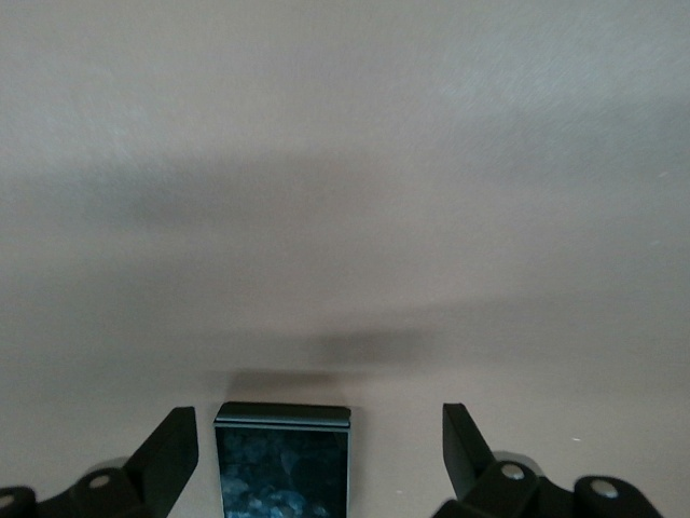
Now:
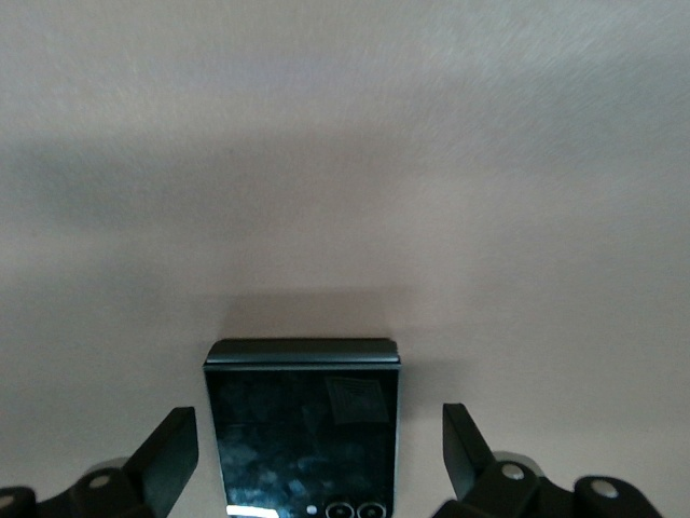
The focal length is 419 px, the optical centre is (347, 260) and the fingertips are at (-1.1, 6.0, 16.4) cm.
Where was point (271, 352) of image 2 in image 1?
[261, 414]
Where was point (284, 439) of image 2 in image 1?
[268, 477]
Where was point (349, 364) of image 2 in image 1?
[314, 426]
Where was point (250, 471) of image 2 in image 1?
[242, 498]
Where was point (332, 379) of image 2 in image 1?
[302, 437]
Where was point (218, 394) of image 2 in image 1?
[222, 443]
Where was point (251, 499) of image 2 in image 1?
out of view
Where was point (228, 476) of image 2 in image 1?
[226, 501]
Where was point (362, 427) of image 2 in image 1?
[322, 472]
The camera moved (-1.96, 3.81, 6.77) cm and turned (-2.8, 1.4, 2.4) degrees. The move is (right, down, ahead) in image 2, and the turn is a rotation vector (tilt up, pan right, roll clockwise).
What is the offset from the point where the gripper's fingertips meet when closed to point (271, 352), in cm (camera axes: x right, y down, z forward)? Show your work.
In image 1: (261, 414)
Lens distortion: small
Without the rotation = (261, 414) rotated by (2.8, -1.4, -2.4) degrees = (258, 395)
Disparity in y = 395 - 352 = 43 px
Pixels from centre = 395 - 260 = 135 px
Depth = (focal length × move down - pixels from centre × move ahead) / disparity = (419 × 3.81 - 135 × 6.77) / 43 = (1596.39 - 913.95) / 43 = 682.44 / 43 = 15.9 cm
Right of the camera = (x - centre x) × depth / focal length = (271 - 347) × 15.9 / 419 = -2.9 cm
Down from the camera = (y - centre y) × depth / focal length = (352 - 260) × 15.9 / 419 = 3.5 cm
Offset = (right, down, depth) - fingertips = (-2.9, 3.5, 15.9) - (-1.1, 6.0, 16.4) = (-1.8, -2.5, -0.5) cm
If I closed now, would that point be between the fingertips? no
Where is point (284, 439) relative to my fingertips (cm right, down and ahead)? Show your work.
In image 1: (268, 477)
Lens distortion: small
Without the rotation = (268, 477) rotated by (2.8, -1.4, -2.4) degrees = (268, 456)
Disparity in y = 456 - 439 = 17 px
Pixels from centre = 456 - 260 = 196 px
Depth = (focal length × move down - pixels from centre × move ahead) / disparity = (419 × 3.81 - 196 × 6.77) / 17 = (1596.39 - 1326.92) / 17 = 269.47 / 17 = 15.9 cm
Right of the camera = (x - centre x) × depth / focal length = (284 - 347) × 15.9 / 419 = -2.4 cm
Down from the camera = (y - centre y) × depth / focal length = (439 - 260) × 15.9 / 419 = 6.8 cm
Offset = (right, down, depth) - fingertips = (-2.4, 6.8, 15.9) - (-1.1, 6.0, 16.4) = (-1.3, 0.8, -0.5) cm
If I closed now, would that point be between the fingertips? yes
